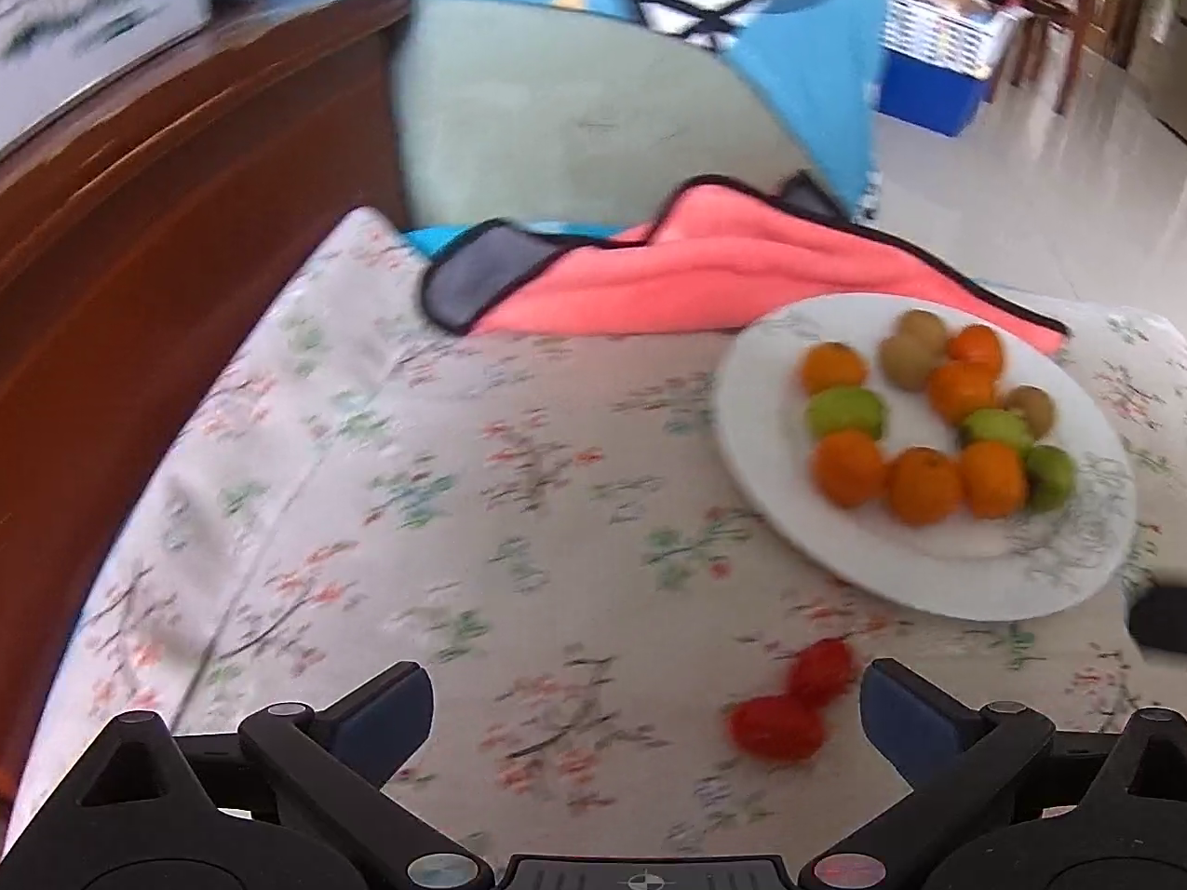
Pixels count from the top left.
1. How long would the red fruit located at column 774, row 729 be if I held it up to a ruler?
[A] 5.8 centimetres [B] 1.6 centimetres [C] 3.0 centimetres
C
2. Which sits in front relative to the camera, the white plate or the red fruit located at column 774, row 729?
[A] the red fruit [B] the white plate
A
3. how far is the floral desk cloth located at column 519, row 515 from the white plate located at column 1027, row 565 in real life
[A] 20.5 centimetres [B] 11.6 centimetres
A
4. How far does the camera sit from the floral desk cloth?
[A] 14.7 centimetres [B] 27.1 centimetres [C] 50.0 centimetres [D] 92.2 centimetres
B
